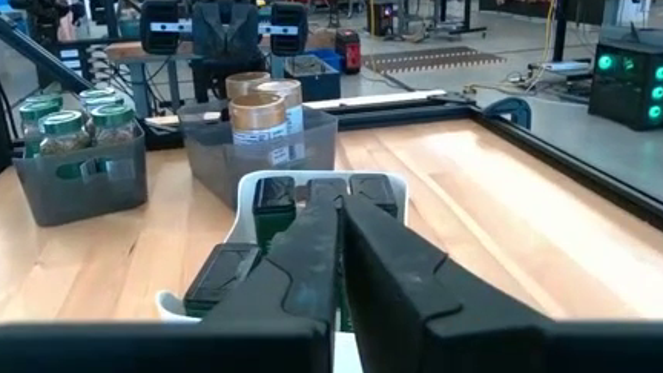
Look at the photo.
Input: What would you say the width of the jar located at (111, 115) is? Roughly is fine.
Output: 42mm
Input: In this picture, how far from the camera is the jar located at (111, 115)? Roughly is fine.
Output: 548mm
